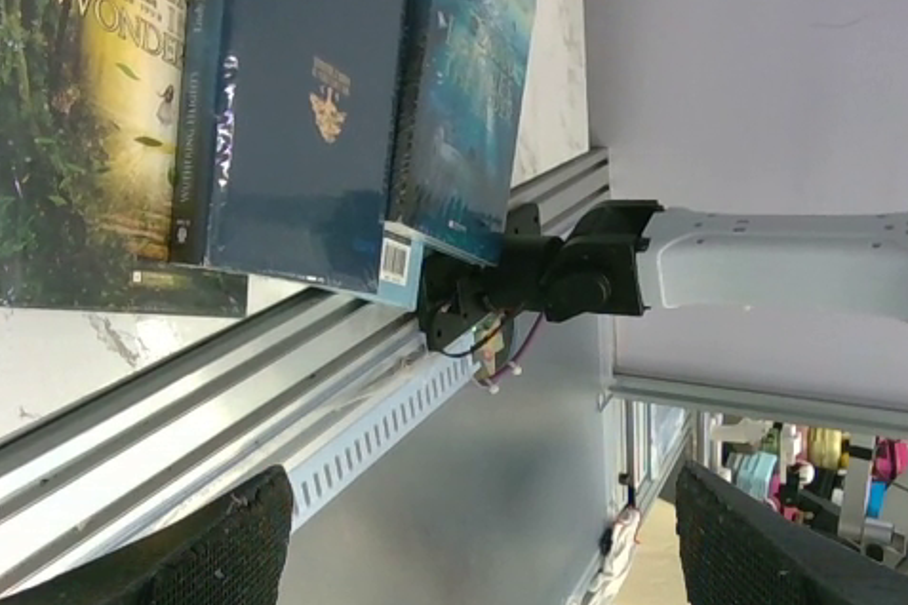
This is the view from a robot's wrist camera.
<question>Cutting away the image from the top down, is the barcode sticker at (396, 253) gone before the navy book at (296, 14)?</question>
<answer>no</answer>
<question>To move the navy book at (296, 14) closer to the middle of the picture, which way would it have to go, right or left?</question>
<answer>right</answer>
<question>Which way should the navy book at (296, 14) be pushed to move it toward the nearest side edge of the photo, left or right?</question>
<answer>left</answer>
<question>If you spun the picture half a turn, which of the barcode sticker at (396, 253) or the navy book at (296, 14) would sit higher in the frame?</question>
<answer>the barcode sticker</answer>
